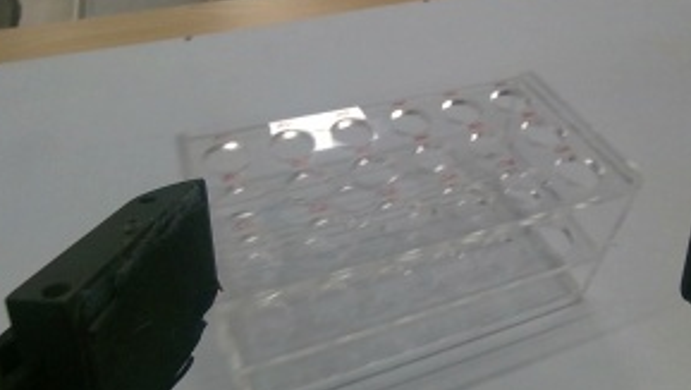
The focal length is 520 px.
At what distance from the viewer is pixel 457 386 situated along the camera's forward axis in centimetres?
20.1

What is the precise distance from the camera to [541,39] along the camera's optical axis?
400 mm

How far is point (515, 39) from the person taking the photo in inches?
15.76

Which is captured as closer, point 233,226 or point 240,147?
point 233,226

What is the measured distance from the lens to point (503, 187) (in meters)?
0.183

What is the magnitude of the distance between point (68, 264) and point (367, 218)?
113 mm

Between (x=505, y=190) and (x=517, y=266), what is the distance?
71 millimetres

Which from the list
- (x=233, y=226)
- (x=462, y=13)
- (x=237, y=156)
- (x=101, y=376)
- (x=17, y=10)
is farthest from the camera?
(x=17, y=10)

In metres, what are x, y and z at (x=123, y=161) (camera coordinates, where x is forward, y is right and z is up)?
(0.301, -0.123, 0.019)

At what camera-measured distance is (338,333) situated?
20.0 centimetres

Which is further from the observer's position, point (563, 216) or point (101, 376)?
point (563, 216)

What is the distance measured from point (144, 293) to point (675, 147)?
328 mm

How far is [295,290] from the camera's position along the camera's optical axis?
0.157m

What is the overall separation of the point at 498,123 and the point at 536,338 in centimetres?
9.3

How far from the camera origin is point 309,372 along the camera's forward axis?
0.207m

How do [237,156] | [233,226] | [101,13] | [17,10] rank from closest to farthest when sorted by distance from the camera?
[233,226], [237,156], [17,10], [101,13]

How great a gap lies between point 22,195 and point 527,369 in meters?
0.263

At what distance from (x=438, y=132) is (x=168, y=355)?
0.485 ft

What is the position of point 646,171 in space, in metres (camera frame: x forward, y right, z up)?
(0.288, 0.176, 0.014)

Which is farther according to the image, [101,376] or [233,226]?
[233,226]

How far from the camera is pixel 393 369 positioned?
0.207 m

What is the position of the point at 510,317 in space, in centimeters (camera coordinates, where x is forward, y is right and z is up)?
(22.2, 7.2, -5.3)

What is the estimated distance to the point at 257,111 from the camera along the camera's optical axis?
0.334 metres
